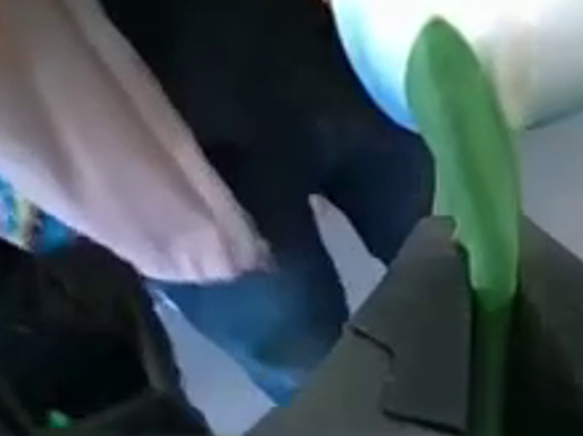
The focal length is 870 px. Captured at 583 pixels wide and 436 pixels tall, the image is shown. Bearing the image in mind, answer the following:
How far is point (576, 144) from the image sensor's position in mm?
1936

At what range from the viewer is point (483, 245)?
0.089m

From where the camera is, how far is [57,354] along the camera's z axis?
0.384 meters

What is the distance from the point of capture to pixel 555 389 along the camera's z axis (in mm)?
72

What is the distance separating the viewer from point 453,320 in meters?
0.077

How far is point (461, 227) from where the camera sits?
0.092 meters

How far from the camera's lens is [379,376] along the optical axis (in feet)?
0.220

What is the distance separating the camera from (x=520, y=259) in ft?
0.290

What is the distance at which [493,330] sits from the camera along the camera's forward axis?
8.6 cm
